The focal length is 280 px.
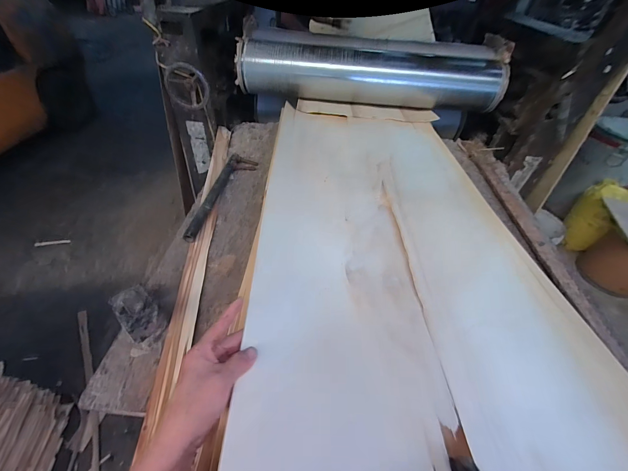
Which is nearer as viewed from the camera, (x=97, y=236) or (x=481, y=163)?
(x=481, y=163)

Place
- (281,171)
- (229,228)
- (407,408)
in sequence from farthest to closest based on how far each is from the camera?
(229,228), (281,171), (407,408)

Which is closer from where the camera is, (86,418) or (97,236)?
(86,418)

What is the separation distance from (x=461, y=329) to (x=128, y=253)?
1.80 metres

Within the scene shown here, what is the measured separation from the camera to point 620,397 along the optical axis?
17.62 inches

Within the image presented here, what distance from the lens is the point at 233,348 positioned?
0.34 m

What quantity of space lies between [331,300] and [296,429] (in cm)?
20.4

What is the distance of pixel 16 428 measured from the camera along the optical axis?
85.2 cm

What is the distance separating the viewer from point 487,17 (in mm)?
1424

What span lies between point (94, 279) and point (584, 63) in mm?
2329

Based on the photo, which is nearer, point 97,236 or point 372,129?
point 372,129

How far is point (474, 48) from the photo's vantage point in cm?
120.2

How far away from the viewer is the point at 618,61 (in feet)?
2.95

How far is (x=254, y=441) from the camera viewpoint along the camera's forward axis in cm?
28.3

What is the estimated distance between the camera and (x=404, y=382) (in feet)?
1.35

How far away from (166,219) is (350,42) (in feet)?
4.72

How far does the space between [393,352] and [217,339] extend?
27.3 cm

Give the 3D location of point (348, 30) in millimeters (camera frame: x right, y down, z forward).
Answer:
(278, -1653, 2291)

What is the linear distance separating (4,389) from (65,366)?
0.49 meters

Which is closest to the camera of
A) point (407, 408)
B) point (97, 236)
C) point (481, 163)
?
point (407, 408)

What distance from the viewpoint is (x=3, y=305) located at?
1.43m

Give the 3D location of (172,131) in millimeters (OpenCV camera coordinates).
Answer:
(-617, -452, 1237)

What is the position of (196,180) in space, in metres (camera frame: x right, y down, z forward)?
(-0.570, -0.268, 1.373)
